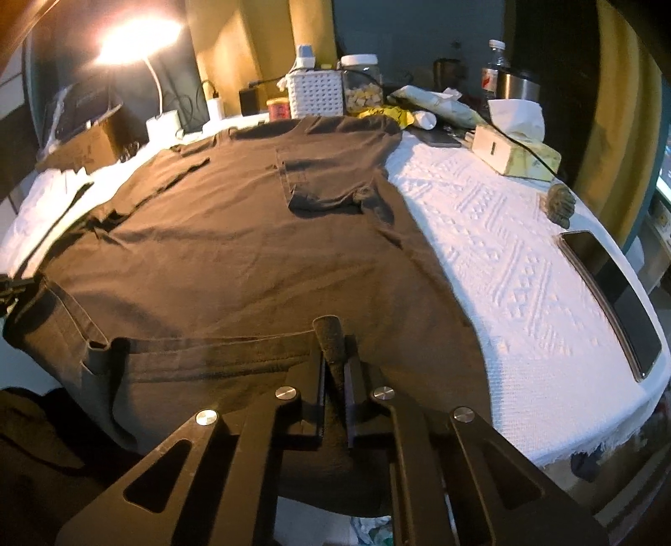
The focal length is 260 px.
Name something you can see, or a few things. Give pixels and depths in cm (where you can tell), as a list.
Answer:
- white-covered tabletop [503, 251]: 17.7 cm
- phone [616, 294]
- brown T-shirt [252, 235]: 20.2 cm

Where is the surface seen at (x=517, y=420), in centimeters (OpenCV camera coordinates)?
(9.7, 7.6, 9.3)

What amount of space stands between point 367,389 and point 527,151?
0.347 m

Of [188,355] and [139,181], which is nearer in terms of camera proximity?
[188,355]

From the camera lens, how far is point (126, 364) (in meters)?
0.120

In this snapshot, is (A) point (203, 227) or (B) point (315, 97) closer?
(A) point (203, 227)

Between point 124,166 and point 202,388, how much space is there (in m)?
0.591

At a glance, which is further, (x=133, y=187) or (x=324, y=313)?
(x=133, y=187)

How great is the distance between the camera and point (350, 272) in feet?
0.554

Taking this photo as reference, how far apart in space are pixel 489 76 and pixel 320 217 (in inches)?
18.60

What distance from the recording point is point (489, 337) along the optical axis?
0.130m

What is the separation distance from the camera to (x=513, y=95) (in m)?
0.280

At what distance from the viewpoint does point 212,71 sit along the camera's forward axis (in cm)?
40.4

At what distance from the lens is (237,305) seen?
154mm

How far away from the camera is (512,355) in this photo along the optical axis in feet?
0.392

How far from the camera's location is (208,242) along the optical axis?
199 millimetres

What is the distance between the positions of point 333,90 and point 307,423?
0.466m

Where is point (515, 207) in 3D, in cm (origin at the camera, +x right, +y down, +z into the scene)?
(19.7, -7.2, 22.2)
